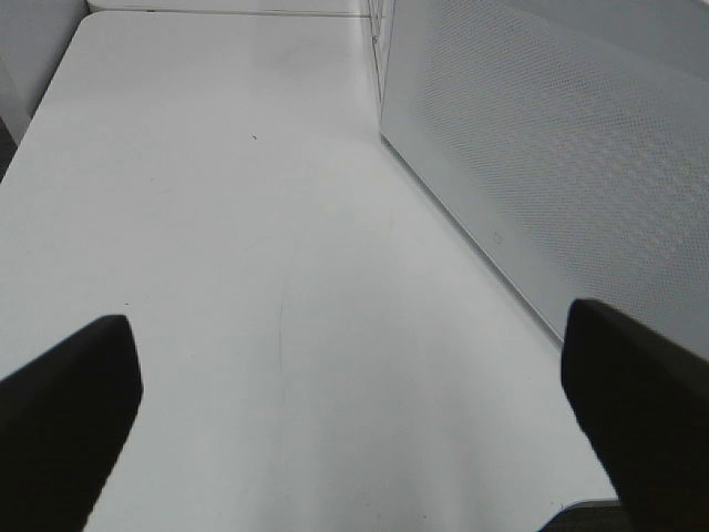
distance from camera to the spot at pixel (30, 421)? approximately 8.4 centimeters
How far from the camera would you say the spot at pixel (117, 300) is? approximately 41.6 centimeters
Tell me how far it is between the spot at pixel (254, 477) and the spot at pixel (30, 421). approximately 28.2 centimeters
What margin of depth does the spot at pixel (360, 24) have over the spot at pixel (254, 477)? approximately 35.0 centimeters
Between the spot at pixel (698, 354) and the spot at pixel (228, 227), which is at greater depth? the spot at pixel (228, 227)
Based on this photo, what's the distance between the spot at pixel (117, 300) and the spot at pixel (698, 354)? approximately 38.4 centimeters
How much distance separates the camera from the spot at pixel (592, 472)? approximately 35.1 centimeters
